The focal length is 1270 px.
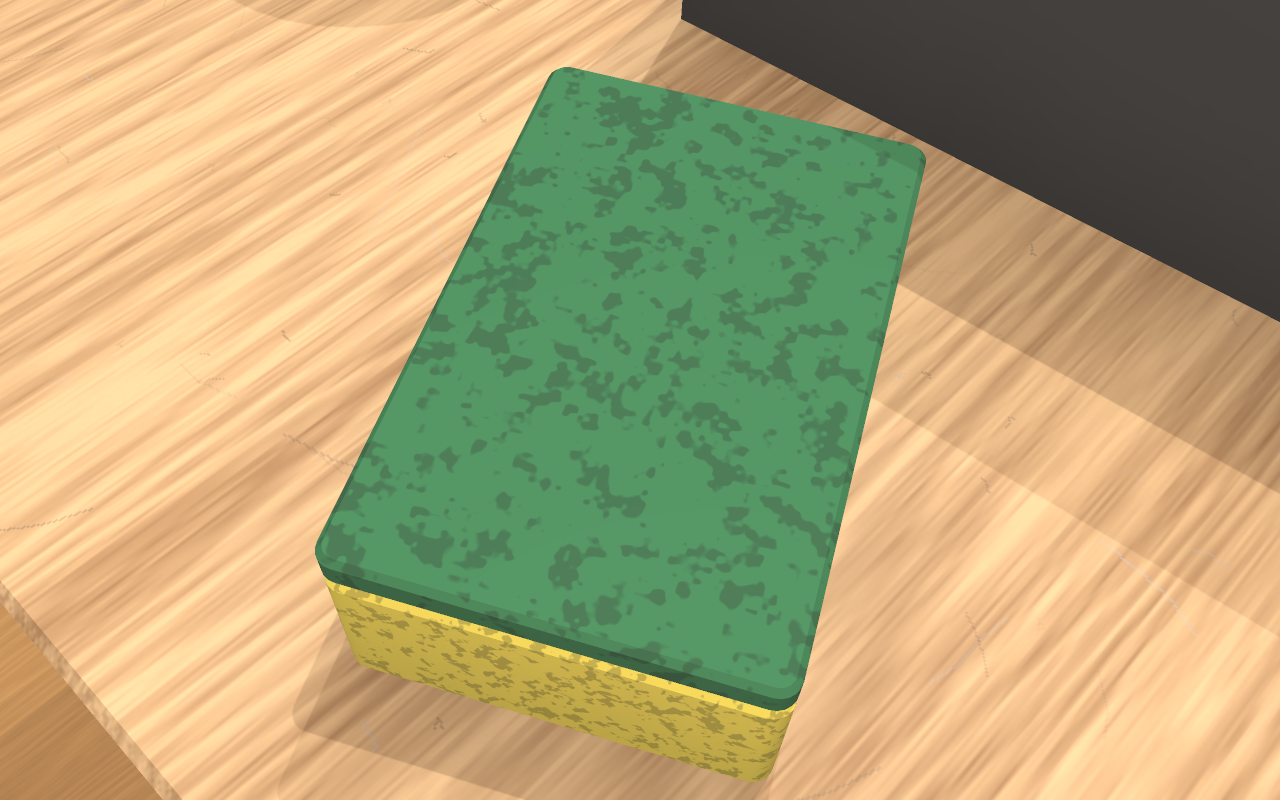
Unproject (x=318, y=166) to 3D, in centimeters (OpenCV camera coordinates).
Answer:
(-6.3, -4.6, 25.0)

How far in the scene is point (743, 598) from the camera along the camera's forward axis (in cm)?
16.2

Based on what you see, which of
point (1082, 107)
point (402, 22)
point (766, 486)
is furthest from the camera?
point (402, 22)

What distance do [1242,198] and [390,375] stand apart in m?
0.152

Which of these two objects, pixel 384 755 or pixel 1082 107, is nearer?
pixel 384 755

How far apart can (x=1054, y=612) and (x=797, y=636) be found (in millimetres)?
62

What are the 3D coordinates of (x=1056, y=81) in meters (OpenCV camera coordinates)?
(0.075, -0.058, 0.231)

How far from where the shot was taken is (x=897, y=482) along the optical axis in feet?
0.701

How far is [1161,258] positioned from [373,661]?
6.42 inches

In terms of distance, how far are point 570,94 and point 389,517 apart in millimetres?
84

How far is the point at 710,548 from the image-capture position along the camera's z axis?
0.166 m

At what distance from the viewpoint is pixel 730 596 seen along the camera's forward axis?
0.162 meters

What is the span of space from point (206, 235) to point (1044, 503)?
15.9 centimetres

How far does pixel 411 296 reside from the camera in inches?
9.17

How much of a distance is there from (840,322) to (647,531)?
0.149ft

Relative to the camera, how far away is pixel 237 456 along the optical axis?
212 millimetres

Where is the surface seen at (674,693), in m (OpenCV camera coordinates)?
(0.004, 0.038, 0.164)

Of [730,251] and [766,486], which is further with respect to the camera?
[730,251]

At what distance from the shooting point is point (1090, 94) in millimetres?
228

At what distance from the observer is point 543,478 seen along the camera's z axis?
17.1 cm

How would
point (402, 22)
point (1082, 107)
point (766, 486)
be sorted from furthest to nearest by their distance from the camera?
1. point (402, 22)
2. point (1082, 107)
3. point (766, 486)

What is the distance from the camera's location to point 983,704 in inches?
7.56
